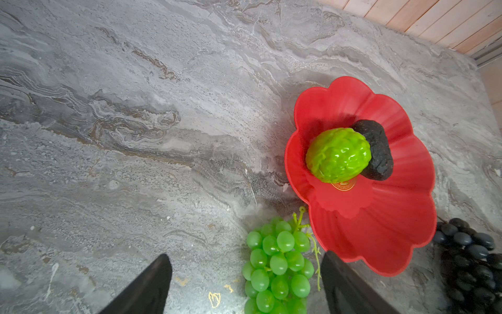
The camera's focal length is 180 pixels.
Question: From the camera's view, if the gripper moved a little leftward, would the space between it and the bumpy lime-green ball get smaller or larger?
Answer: larger

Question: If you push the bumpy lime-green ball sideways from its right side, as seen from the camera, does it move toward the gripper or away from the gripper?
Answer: toward the gripper

